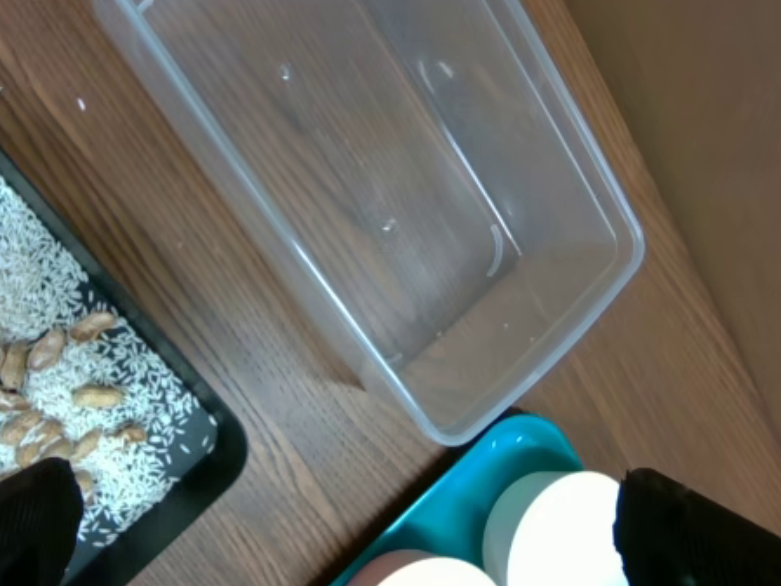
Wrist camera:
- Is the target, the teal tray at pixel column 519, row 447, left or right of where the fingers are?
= right
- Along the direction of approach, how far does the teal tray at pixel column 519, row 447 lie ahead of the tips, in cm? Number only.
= 25.4
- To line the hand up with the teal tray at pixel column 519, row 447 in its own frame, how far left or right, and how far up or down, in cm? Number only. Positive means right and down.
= 12.6, 21.8
